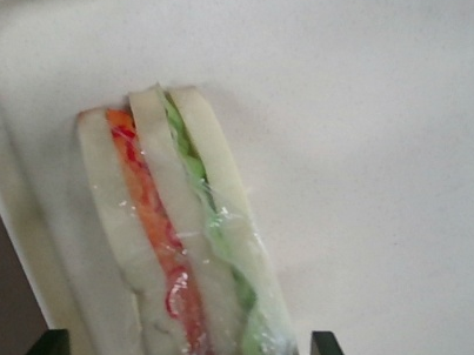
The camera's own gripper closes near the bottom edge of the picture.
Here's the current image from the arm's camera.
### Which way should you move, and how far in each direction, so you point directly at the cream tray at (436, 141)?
10.9 centimetres to the right; 6.9 centimetres up

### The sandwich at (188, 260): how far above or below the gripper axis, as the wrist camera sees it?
3.6 centimetres up

